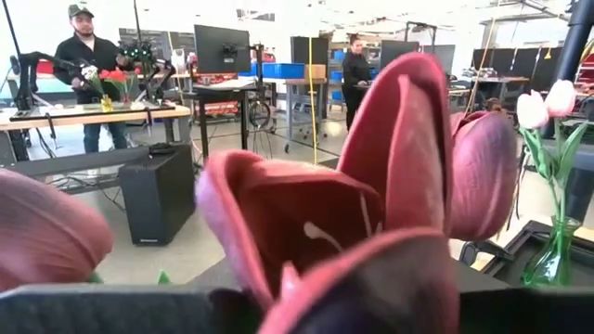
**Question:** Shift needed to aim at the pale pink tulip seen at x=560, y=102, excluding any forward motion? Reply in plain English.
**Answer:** For the TCP to aim directly at the pale pink tulip seen at x=560, y=102, the required in-plane correction is 32.6 centimetres right and 0.6 centimetres up.

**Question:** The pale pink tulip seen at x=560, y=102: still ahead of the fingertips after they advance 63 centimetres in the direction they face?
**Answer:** Nope.

